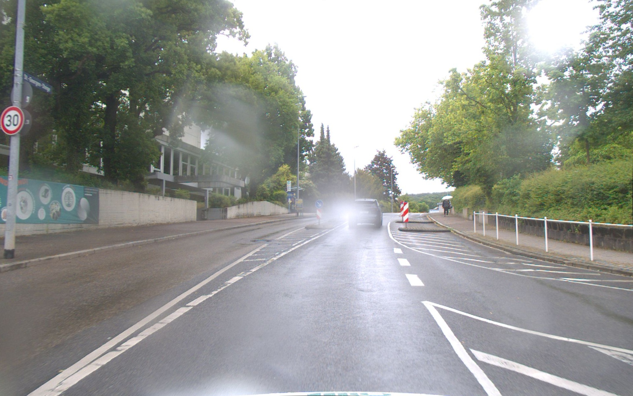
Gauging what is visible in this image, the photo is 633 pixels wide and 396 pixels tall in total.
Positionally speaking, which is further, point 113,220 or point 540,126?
point 540,126

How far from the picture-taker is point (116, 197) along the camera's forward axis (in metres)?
23.5

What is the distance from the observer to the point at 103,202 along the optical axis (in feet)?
73.8

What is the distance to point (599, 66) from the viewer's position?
21331 mm

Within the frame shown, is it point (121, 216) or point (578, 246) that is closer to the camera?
point (578, 246)

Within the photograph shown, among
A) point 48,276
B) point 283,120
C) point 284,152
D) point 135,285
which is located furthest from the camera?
point 284,152

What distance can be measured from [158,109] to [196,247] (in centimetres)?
1339

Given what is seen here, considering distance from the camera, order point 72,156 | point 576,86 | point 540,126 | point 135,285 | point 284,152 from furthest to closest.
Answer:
1. point 284,152
2. point 540,126
3. point 72,156
4. point 576,86
5. point 135,285

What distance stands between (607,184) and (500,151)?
1132cm

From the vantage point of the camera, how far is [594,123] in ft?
69.6

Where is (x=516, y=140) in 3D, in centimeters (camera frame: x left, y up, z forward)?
(-1014, 271, 2772)

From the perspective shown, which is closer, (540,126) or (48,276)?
(48,276)

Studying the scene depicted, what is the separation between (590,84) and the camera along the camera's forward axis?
69.5ft

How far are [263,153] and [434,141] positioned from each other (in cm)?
1905

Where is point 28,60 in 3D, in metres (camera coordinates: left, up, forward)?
(9.11, 3.97, 16.55)

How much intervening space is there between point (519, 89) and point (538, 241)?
492 inches

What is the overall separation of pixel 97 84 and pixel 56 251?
28.2 ft

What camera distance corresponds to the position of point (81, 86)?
62.6 ft

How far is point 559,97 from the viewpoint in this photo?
20.4m

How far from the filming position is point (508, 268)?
12936mm

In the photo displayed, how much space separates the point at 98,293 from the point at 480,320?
5765 mm

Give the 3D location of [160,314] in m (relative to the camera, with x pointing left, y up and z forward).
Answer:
(2.14, -1.51, 7.07)

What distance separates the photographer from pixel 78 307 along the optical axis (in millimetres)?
7370
